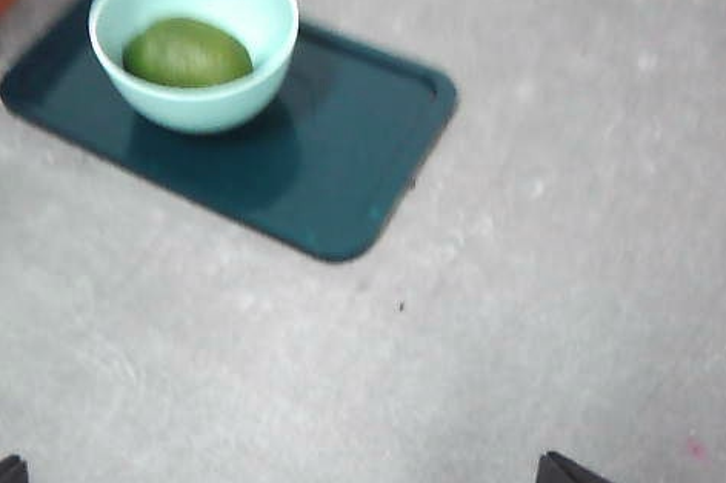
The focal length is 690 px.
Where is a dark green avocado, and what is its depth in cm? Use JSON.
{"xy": [186, 54], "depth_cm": 40.1}
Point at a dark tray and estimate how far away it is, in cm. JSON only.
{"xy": [345, 157], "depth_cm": 42.8}
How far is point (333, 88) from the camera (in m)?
0.46
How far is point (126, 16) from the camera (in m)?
0.42
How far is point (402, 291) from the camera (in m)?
0.39
